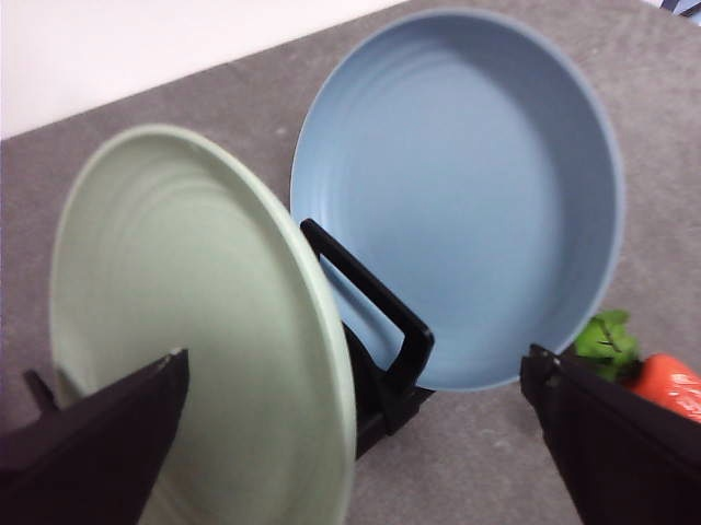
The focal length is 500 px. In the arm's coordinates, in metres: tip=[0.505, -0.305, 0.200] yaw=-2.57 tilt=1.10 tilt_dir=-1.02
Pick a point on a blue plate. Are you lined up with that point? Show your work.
Blue plate: pixel (456, 158)
Where the gripper would land if it went straight down: (355, 408)
Error right in the picture ≈ 0.057 m
Error up in the picture ≈ 0.161 m
Picture right, in the arm's axes = (cos(yaw), sin(yaw)) = (cos(-2.57), sin(-2.57)) = (-0.841, -0.541)
Picture up, in the arm's axes = (-sin(yaw), cos(yaw)) = (0.541, -0.841)
Move = error right · picture right + error up · picture up = 0.057 · (-0.841, -0.541) + 0.161 · (0.541, -0.841) = (0.039, -0.166) m
New position = tip + move = (0.505, -0.305) + (0.039, -0.166) = (0.544, -0.471) m
Distance to move = √(0.039² + (-0.166)²) = 0.171 m
Lined up (within 0.02 m)? 0.171 ≥ 0.02, so no
